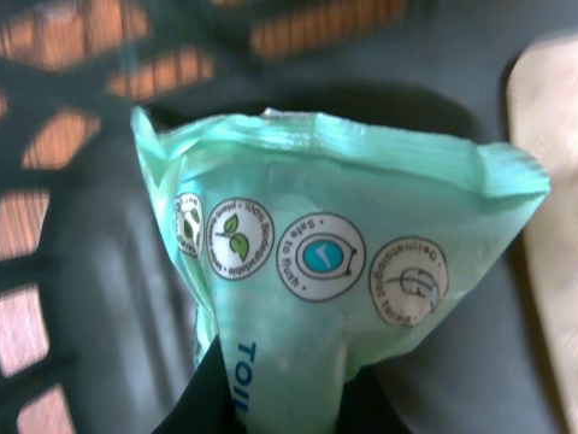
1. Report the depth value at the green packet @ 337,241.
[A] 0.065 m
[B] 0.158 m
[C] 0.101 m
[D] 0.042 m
[A] 0.065 m
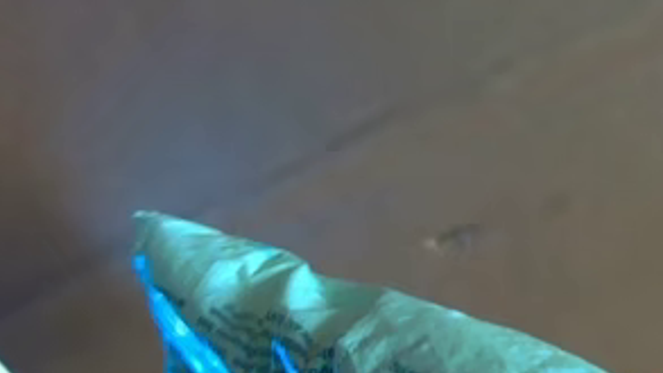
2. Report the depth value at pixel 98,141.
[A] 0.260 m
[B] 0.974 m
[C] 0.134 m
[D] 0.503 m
[A] 0.260 m
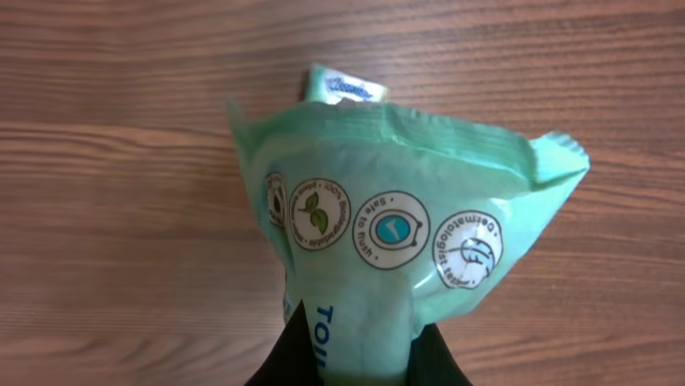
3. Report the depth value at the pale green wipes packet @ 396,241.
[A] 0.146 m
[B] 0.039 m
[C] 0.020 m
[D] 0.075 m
[D] 0.075 m
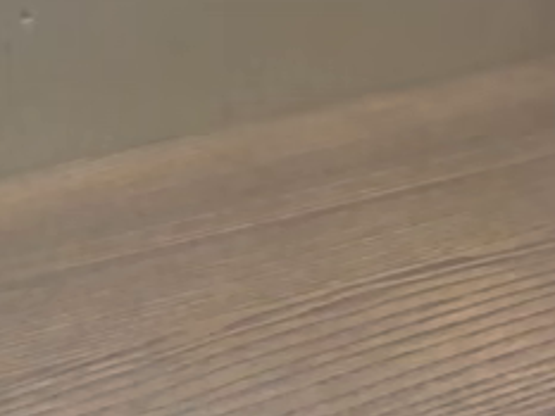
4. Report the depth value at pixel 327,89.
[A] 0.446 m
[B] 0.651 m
[B] 0.651 m
